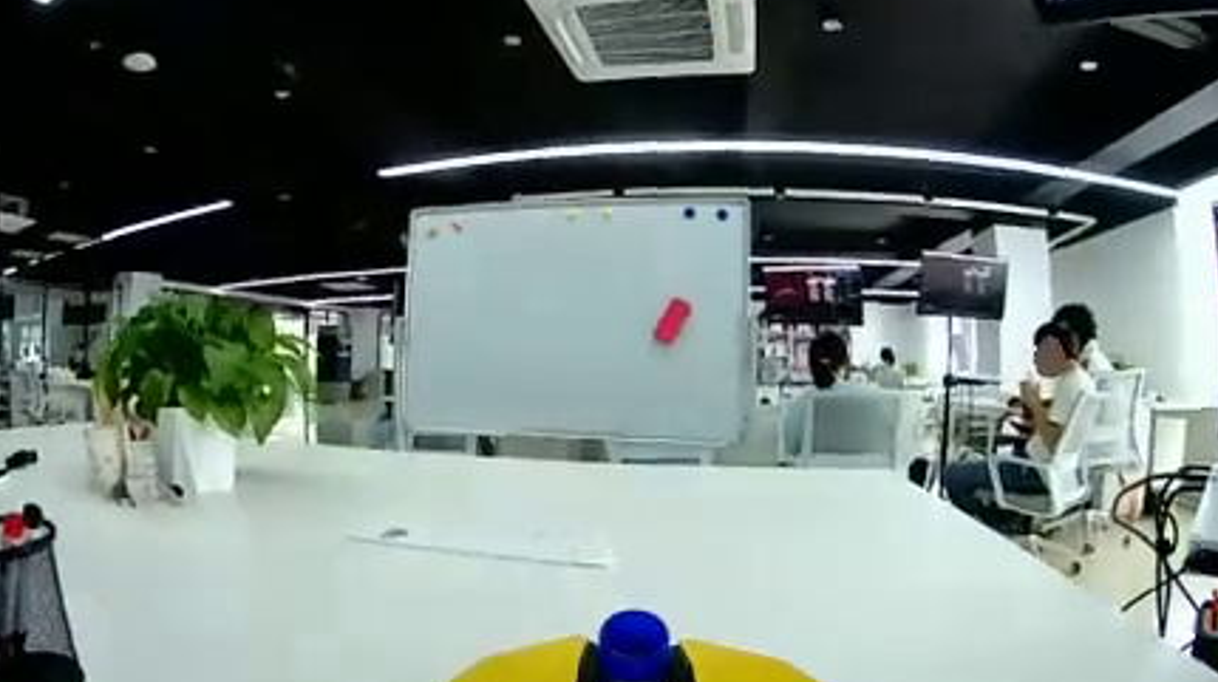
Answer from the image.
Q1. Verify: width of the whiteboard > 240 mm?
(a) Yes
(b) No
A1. (a)

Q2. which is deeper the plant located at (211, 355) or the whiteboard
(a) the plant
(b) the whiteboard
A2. (b)

